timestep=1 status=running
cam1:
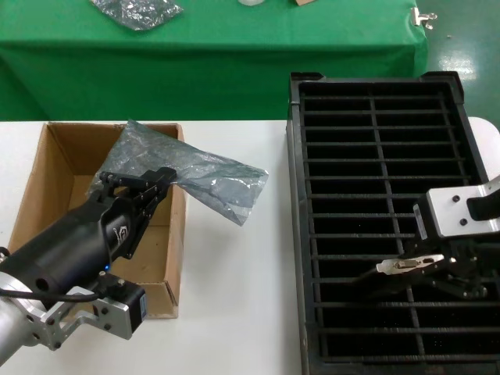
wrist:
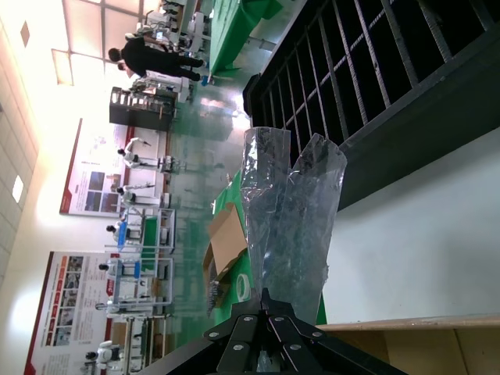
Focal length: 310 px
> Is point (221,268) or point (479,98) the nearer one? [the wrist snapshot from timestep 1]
point (479,98)
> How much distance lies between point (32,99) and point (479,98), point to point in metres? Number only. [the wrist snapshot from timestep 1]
8.446
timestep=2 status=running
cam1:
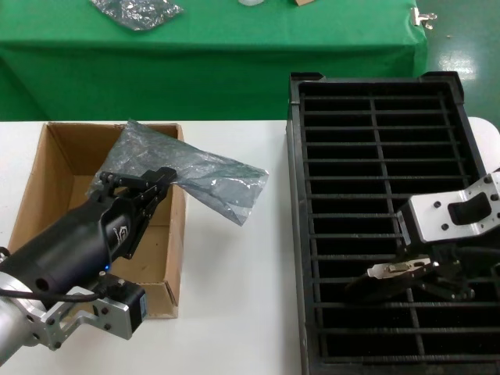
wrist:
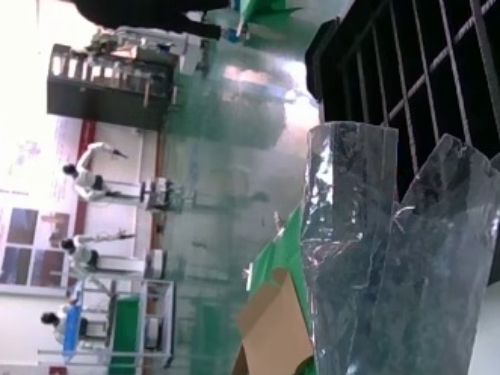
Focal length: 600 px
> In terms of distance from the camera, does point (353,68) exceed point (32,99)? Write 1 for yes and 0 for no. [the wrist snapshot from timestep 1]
0
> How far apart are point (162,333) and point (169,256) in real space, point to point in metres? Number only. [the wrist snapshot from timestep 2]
1.147
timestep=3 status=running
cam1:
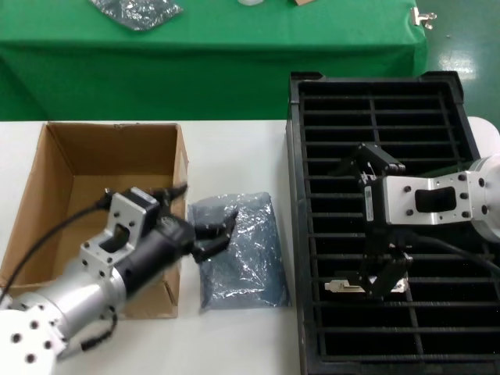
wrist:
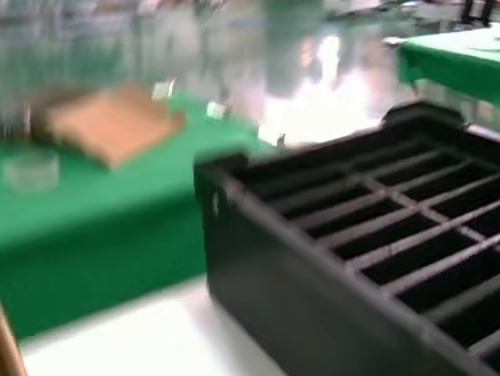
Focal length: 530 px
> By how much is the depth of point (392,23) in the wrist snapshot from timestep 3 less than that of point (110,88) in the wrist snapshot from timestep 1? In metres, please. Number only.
1.857
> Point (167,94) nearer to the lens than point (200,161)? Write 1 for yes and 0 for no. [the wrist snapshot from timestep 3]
0
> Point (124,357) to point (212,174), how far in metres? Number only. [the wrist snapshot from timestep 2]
2.334
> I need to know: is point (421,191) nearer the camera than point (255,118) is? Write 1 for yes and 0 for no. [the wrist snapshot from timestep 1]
1
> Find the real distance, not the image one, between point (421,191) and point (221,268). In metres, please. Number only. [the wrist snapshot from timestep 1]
0.845
